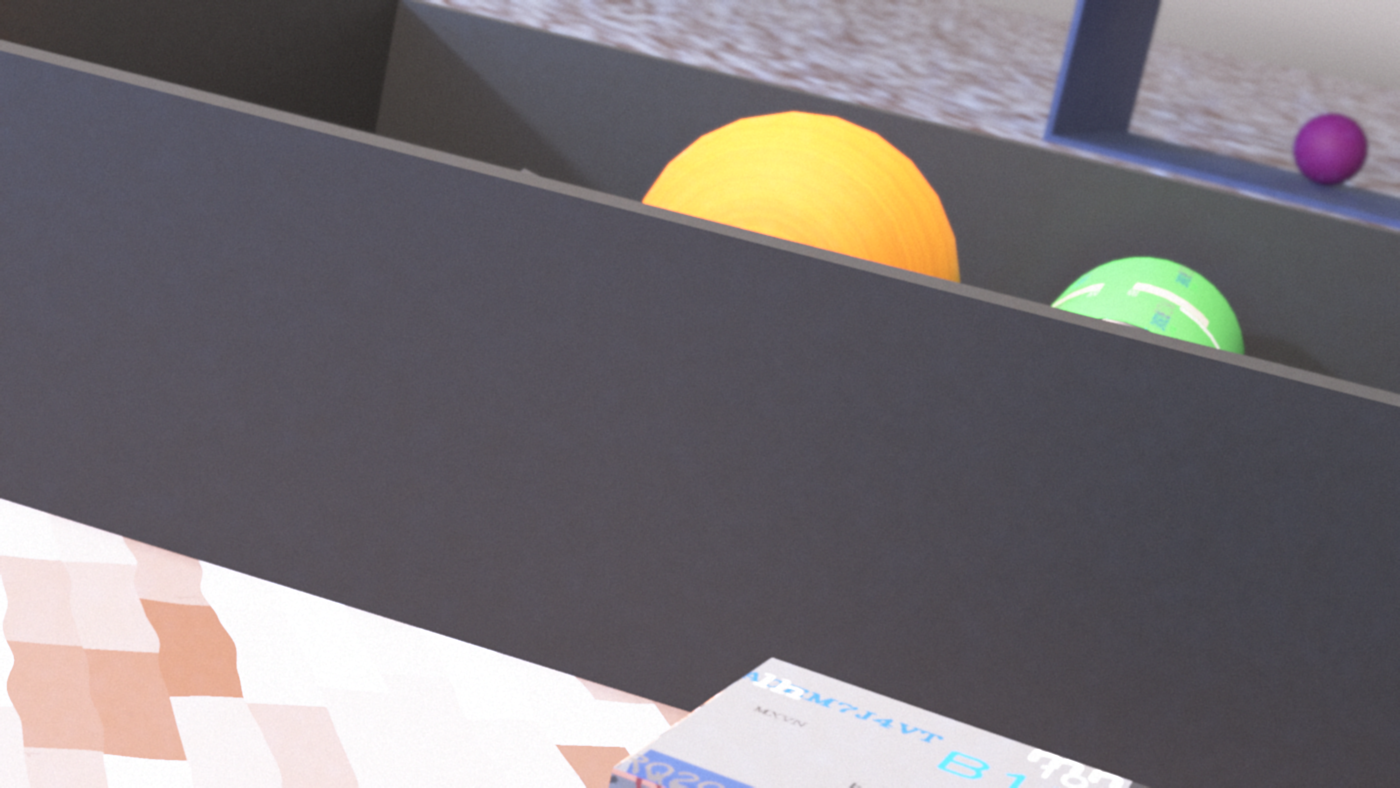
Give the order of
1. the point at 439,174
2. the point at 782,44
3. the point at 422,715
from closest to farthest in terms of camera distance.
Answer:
the point at 422,715 → the point at 439,174 → the point at 782,44

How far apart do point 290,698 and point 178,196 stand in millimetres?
89

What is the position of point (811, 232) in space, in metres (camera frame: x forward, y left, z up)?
(0.466, -0.024, 0.035)

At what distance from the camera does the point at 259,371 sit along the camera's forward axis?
1.155ft

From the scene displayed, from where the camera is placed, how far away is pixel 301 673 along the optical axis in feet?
1.06

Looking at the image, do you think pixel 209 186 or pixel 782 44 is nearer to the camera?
pixel 209 186

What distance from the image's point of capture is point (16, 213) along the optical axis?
0.36 metres

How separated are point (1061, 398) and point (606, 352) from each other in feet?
0.23

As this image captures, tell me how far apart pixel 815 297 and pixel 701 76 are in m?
0.31

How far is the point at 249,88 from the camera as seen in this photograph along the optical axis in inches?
22.32

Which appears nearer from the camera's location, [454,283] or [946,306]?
[946,306]

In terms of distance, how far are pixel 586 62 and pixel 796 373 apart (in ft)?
1.05

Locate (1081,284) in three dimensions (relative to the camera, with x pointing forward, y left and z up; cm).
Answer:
(53.9, -9.5, 2.7)

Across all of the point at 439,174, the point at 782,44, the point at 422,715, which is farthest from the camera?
the point at 782,44

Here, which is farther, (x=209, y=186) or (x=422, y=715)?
(x=209, y=186)

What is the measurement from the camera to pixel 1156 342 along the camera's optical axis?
31.4cm

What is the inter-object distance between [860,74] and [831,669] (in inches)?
62.72

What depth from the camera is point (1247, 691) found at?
0.32 metres

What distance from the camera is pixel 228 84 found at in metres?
0.56

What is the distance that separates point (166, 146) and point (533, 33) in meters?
0.29

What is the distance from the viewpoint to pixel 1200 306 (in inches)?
20.58

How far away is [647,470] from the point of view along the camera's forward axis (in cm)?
33.6

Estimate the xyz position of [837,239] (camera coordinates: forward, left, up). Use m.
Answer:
(0.466, -0.030, 0.033)
